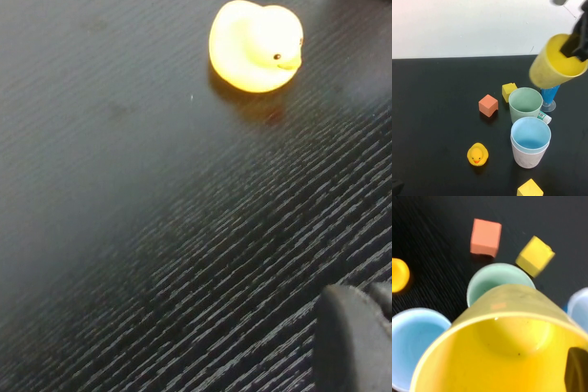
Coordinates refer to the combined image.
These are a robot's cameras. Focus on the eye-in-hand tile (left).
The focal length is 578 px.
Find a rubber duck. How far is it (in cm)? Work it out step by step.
Position in the image: (254, 43)
Edge pixels: (248, 91), (261, 6)
Size in the image = √((261 - 248)² + (91 - 6)²) = 86 px
Actual size ≈ 4.4 cm
Distance from the camera = focal length × actual size / size in the image = 578 × 4.4 / 86 = 29.6 cm
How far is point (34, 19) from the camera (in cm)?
34.6
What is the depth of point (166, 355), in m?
0.086
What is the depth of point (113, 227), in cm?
28.7
